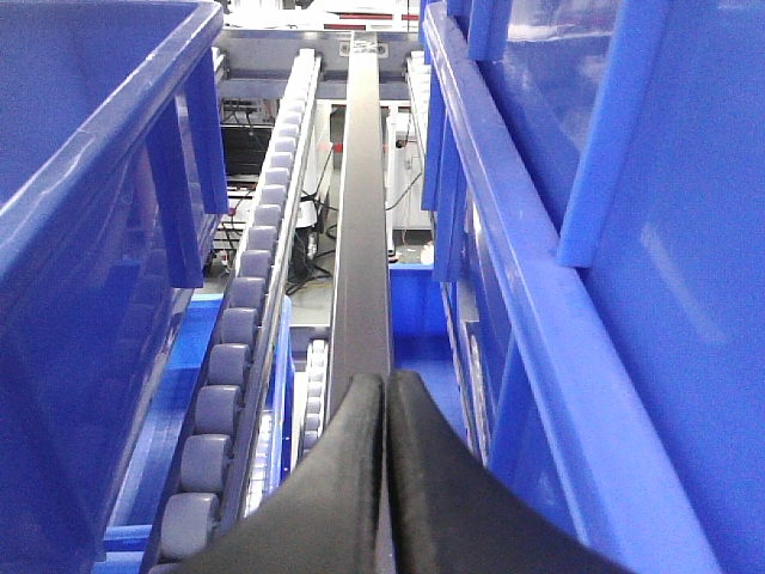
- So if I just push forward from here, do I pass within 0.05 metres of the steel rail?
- no
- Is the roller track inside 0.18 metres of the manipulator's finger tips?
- no
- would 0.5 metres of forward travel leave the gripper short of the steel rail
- no
